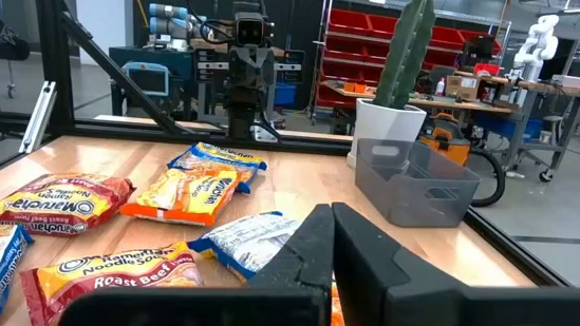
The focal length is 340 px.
What distance is pixel (298,0) from the camera at?
A) 4.34m B) 1.09m C) 2.17m
A
Camera distance of pixel (127,255)?
A) 0.07m B) 0.15m C) 0.03m D) 0.31m
D
what is distance of pixel (208,285) to the camera
A) 0.22m B) 0.34m C) 0.14m D) 0.53m
B
Does pixel (3,117) sit beyond the 0.4m mark from the camera?
A) No B) Yes
B
In terms of depth, which comes first from the camera: pixel (307,41) or pixel (481,133)?
A) pixel (307,41) B) pixel (481,133)
B
Check whether the distance from the camera to pixel (92,110) is below 2m.
A) No B) Yes
A
